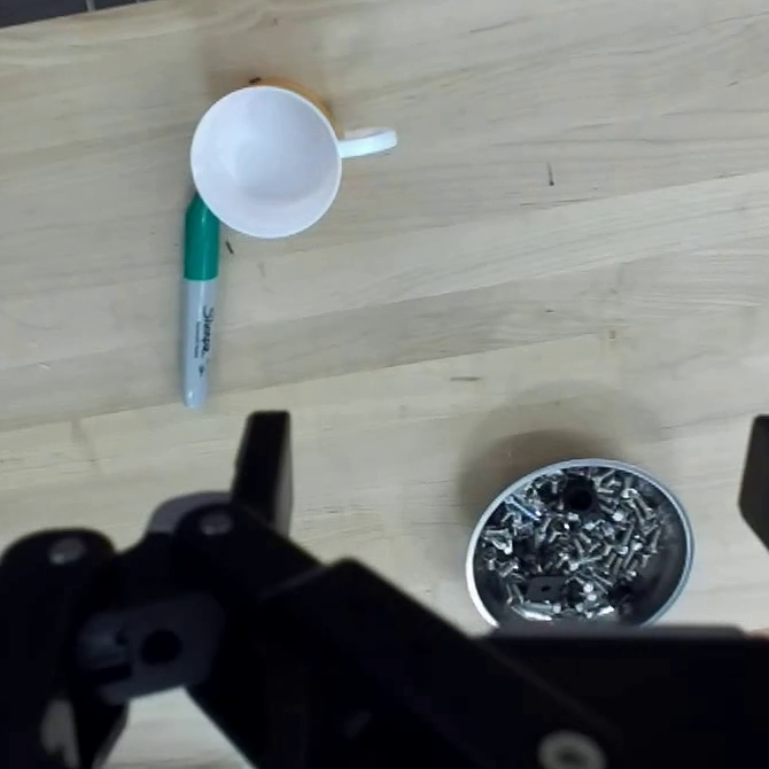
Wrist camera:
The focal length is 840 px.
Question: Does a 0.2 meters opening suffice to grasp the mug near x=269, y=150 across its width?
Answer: Yes

